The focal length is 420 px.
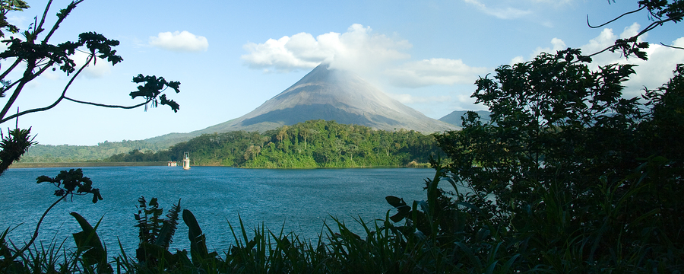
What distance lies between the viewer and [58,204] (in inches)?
1321

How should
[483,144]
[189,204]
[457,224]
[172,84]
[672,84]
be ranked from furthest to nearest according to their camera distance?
[189,204] > [483,144] > [672,84] > [172,84] > [457,224]

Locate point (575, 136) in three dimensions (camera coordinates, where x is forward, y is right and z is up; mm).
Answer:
(4777, 2657, 4)

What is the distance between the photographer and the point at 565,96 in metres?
4.40

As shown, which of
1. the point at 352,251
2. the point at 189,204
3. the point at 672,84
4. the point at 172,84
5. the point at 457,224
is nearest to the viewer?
the point at 352,251

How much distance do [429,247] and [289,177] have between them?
202 feet

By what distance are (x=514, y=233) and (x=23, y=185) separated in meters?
65.8

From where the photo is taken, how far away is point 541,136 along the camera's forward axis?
4961 mm

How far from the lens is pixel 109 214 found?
25.7 meters

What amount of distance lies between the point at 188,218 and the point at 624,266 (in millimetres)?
1940

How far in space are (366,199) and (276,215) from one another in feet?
27.7

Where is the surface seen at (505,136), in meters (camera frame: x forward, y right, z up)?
(5.02, 1.96, 0.00)

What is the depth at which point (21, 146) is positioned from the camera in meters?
2.66

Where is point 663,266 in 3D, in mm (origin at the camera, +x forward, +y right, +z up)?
(1234, 943, -381)

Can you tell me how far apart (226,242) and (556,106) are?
13.8 metres

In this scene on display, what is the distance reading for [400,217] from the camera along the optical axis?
1912mm

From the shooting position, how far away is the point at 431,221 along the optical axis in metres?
1.35

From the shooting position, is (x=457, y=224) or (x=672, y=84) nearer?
(x=457, y=224)

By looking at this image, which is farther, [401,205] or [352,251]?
[401,205]

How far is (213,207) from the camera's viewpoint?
92.9 feet

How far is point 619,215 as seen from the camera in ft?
5.40

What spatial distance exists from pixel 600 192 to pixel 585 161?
9.15 feet

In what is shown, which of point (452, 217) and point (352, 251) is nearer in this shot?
point (352, 251)
